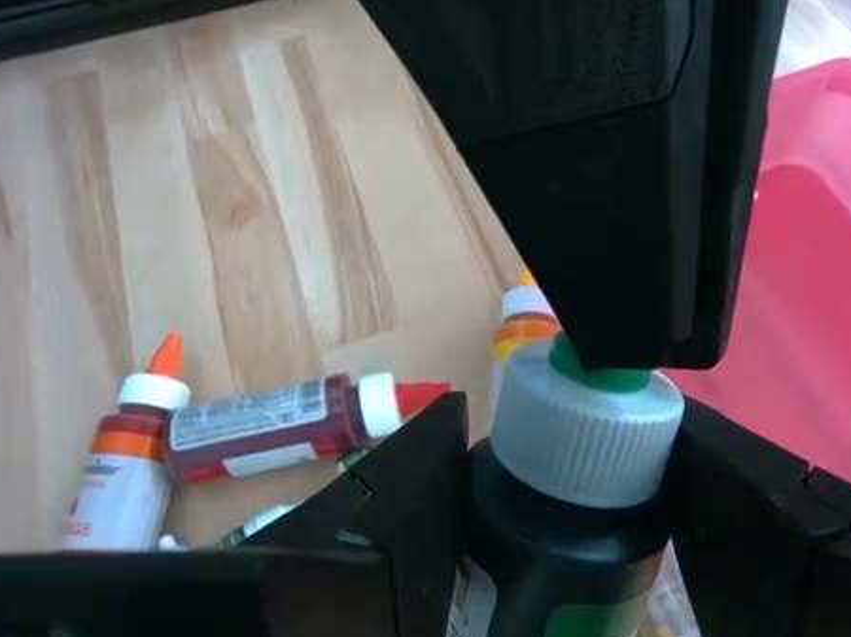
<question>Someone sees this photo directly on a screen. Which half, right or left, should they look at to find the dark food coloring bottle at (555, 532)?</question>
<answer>Right</answer>
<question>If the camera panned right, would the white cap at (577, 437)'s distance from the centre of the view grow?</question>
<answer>No</answer>
